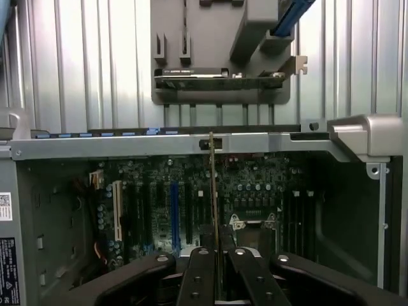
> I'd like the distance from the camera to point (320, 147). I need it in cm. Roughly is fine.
Maybe 23 cm.
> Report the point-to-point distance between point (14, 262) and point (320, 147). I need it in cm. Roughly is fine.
Somewhere around 30 cm.
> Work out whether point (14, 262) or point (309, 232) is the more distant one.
That's point (309, 232).
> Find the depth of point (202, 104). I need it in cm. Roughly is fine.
About 38 cm from the camera.
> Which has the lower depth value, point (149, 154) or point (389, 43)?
That's point (149, 154).
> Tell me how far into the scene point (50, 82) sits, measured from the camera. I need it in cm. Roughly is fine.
I'd say 38 cm.
